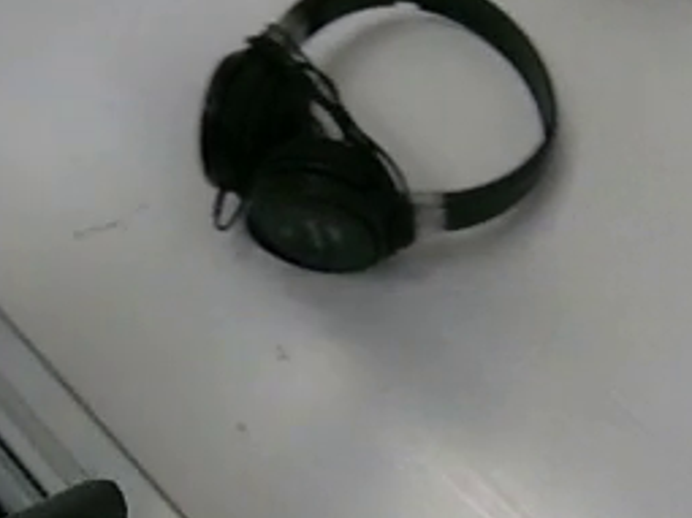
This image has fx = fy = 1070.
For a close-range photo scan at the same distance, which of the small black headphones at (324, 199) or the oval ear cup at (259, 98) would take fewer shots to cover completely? The oval ear cup
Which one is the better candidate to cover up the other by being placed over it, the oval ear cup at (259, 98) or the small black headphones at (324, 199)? The small black headphones
